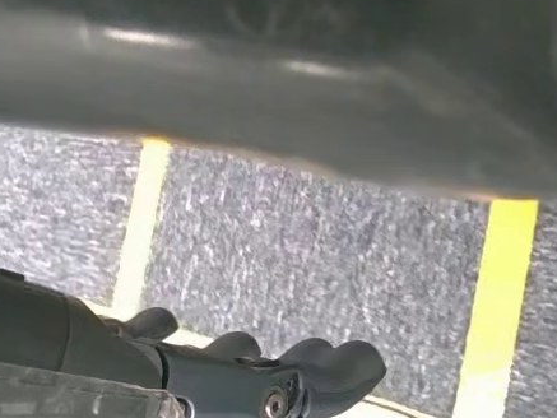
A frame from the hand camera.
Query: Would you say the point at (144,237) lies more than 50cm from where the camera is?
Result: Yes
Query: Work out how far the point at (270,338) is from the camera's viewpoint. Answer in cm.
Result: About 64.0cm
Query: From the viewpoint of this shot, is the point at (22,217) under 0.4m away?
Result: No
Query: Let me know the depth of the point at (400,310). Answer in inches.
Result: About 23.0in
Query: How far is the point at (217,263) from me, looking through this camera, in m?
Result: About 0.680m
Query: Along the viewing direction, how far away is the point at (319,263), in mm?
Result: About 625mm
